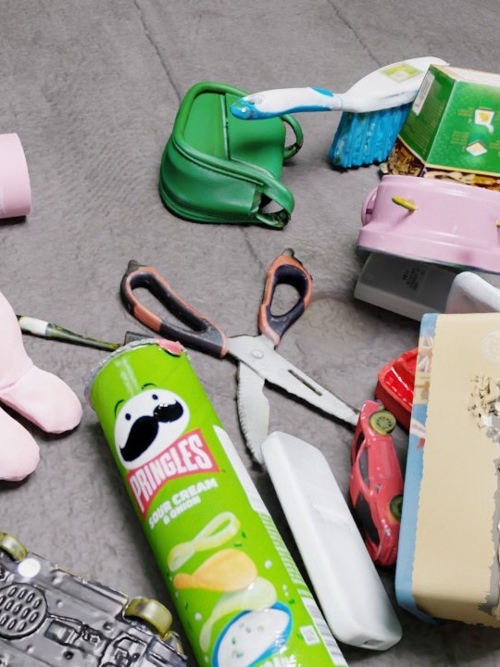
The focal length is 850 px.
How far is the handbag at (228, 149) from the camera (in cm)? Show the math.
Edges: (224, 84), (224, 224)
Actual size parallel to the image plane ≈ 12.2 cm
Size in pixels = 224 - 84 = 140 px
Depth = focal length × actual size / size in pixels = 850 × 12.2 / 140 = 74.1 cm
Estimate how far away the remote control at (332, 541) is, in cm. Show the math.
Edges: (279, 431), (376, 650)
Actual size parallel to the image plane ≈ 13.9 cm
Size in pixels = √((376 - 279)² + (650 - 431)²) = 240 px
Depth = focal length × actual size / size in pixels = 850 × 13.9 / 240 = 49.2 cm
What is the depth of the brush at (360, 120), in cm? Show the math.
Edges: (229, 110), (447, 63)
Actual size parallel to the image plane ≈ 20.0 cm
Size in pixels = √((447 - 229)² + (110 - 63)²) = 223 px
Depth = focal length × actual size / size in pixels = 850 × 20.0 / 223 = 76.2 cm
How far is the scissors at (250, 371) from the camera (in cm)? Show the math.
Edges: (130, 261), (356, 420)
Actual size parallel to the image plane ≈ 20.1 cm
Size in pixels = √((356 - 130)² + (420 - 261)²) = 276 px
Depth = focal length × actual size / size in pixels = 850 × 20.1 / 276 = 61.9 cm
